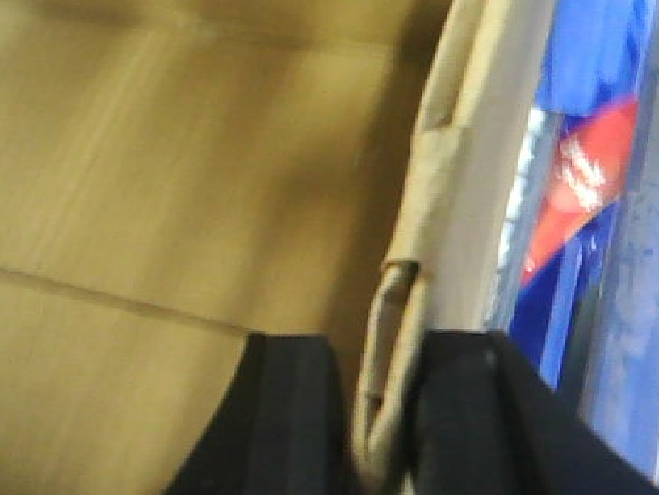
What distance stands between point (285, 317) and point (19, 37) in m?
0.221

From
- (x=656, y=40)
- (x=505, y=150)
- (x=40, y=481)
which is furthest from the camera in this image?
(x=656, y=40)

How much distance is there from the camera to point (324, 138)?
0.344 m

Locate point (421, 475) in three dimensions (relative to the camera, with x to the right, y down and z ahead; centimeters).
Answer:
(1.1, 2.6, 9.0)

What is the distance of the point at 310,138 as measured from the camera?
34.5 cm

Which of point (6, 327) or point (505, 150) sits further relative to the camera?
point (6, 327)

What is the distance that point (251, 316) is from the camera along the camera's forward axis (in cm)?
31.5

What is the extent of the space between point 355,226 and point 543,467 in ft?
0.821

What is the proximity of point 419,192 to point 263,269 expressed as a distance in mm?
220

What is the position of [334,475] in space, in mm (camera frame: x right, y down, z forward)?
(1, 24, 86)

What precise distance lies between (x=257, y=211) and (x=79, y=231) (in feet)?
0.266

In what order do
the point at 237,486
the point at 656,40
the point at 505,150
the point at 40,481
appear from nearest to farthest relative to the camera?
the point at 237,486 → the point at 505,150 → the point at 40,481 → the point at 656,40

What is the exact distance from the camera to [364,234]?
32.6 cm

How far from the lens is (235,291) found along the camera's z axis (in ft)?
1.051

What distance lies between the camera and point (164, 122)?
365mm

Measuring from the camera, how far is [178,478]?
0.083m

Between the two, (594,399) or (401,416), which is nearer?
(401,416)

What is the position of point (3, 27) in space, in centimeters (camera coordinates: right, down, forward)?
(-17.2, -11.7, 40.8)

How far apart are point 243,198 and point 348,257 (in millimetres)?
55

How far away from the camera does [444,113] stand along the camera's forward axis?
0.352ft

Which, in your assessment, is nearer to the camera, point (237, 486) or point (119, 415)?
point (237, 486)

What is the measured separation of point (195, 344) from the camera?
315 millimetres

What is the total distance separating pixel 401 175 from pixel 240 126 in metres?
0.079
